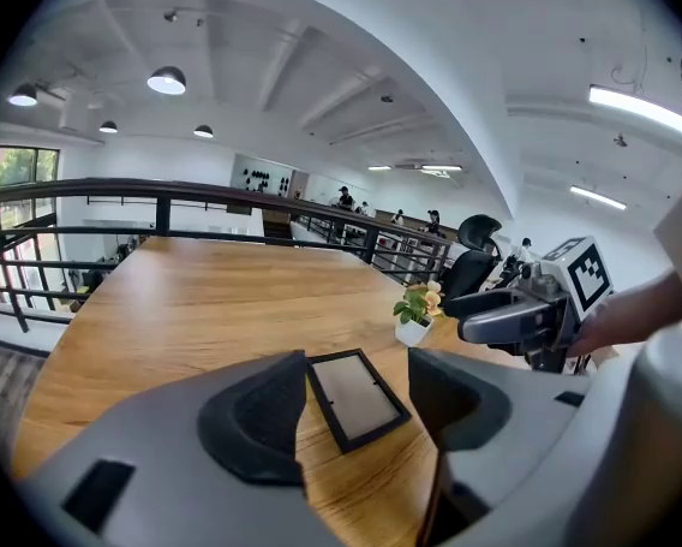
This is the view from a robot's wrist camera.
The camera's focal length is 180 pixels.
* **depth at the spot at x=372, y=177 (meters):** 5.41
* **the spot at x=294, y=155 camera range (meters):** 4.88
* **larger camera distance the spot at x=264, y=277 or the spot at x=325, y=363:** spot at x=264, y=277
* **proximity winner the spot at x=380, y=134 vs the spot at x=295, y=328:** spot at x=295, y=328
* **sensor-to-spot at x=359, y=152 distance (meters):** 5.17
